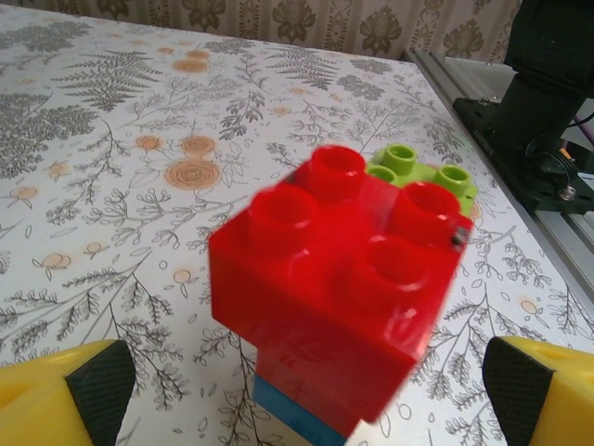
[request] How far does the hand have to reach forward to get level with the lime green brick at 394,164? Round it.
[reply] Along the tool axis, the lime green brick at 394,164 sits beyond the tool tip by 0.03 meters.
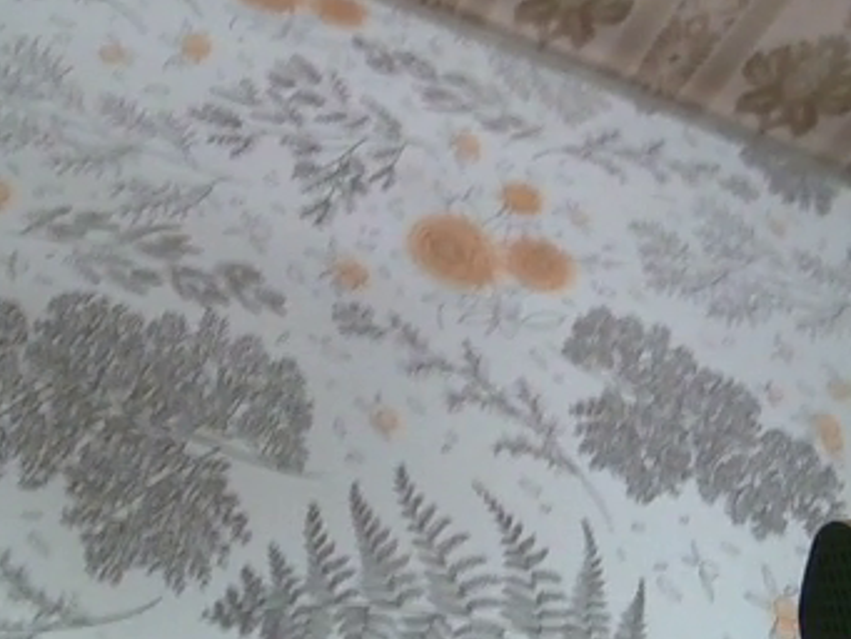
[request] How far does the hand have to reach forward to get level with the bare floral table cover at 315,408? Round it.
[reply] Along the tool axis, the bare floral table cover at 315,408 sits beyond the tool tip by 0.22 meters.
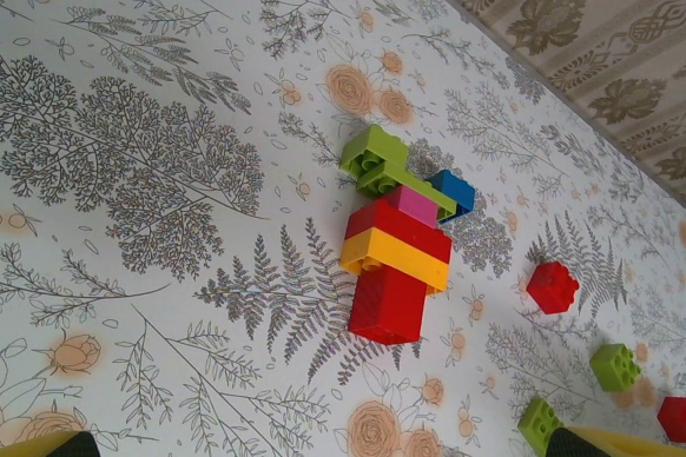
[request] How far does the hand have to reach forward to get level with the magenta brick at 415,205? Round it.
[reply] Along the tool axis, the magenta brick at 415,205 sits beyond the tool tip by 0.22 meters.
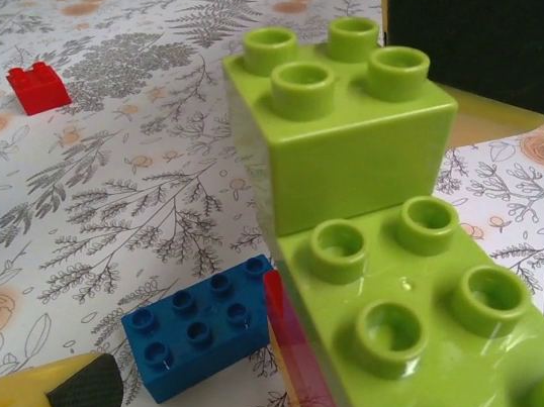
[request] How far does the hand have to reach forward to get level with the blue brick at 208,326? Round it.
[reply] Along the tool axis, the blue brick at 208,326 sits beyond the tool tip by 0.05 meters.
